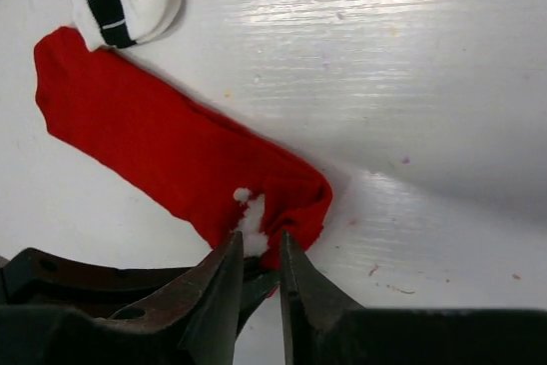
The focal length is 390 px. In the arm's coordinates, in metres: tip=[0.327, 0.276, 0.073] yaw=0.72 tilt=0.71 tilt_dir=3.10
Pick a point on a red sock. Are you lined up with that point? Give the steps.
Red sock: pixel (185, 154)
Where the gripper would land, going straight down: (322, 196)
Error right in the picture ≈ -0.090 m
Error up in the picture ≈ 0.006 m
Picture right, in the arm's axes = (cos(yaw), sin(yaw)) = (cos(0.72), sin(0.72)) = (0.752, 0.659)
Picture up, in the arm's axes = (-sin(yaw), cos(yaw)) = (-0.659, 0.752)
Move = error right × picture right + error up × picture up = -0.090 × (0.752, 0.659) + 0.006 × (-0.659, 0.752) = (-0.072, -0.055) m
Goal = tip + move = (0.327, 0.276) + (-0.072, -0.055) = (0.255, 0.221) m
Distance to move = √((-0.072)² + (-0.055)²) = 0.091 m
Lined up (within 0.02 m)? 0.091 ≥ 0.02, so no
